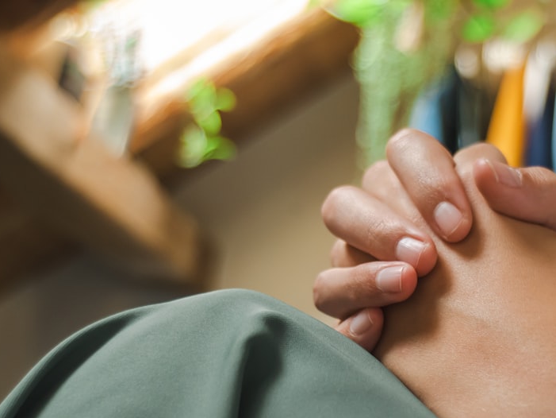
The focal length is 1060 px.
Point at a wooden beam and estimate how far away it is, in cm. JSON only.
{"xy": [254, 87], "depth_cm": 339.8}
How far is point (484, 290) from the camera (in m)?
1.499
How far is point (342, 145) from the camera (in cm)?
369.1
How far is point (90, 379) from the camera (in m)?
1.400
